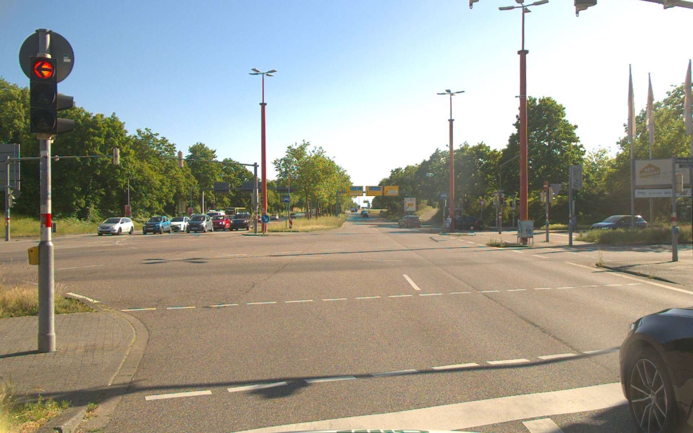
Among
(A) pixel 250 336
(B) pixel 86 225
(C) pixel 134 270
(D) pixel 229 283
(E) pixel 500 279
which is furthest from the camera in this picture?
(B) pixel 86 225

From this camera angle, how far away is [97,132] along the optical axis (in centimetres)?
6259

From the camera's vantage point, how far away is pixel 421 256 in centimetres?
2173

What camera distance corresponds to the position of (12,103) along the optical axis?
7617 centimetres

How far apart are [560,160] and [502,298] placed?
55411 millimetres

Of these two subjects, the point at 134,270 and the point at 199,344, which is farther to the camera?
the point at 134,270

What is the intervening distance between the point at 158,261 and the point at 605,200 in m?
59.9

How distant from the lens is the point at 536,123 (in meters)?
65.2

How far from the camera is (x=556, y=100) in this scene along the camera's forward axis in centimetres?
6624

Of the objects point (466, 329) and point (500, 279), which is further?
point (500, 279)

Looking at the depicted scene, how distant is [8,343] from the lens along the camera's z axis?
713 cm

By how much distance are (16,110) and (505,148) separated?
62.7 metres

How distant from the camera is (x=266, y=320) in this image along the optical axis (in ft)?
28.9

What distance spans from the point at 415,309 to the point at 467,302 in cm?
134

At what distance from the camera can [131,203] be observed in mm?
73831

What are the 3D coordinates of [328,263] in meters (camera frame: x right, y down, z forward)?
(-0.74, 1.53, 18.40)

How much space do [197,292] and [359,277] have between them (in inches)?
170

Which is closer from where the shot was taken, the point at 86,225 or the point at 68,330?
the point at 68,330

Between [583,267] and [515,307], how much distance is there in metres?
8.60

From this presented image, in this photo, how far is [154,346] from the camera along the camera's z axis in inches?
275

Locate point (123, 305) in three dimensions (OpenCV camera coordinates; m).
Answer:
(-4.03, 1.55, 10.28)

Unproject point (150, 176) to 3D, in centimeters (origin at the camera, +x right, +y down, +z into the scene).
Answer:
(-2632, -453, 7615)

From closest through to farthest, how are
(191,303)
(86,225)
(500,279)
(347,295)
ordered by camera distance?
(191,303) < (347,295) < (500,279) < (86,225)
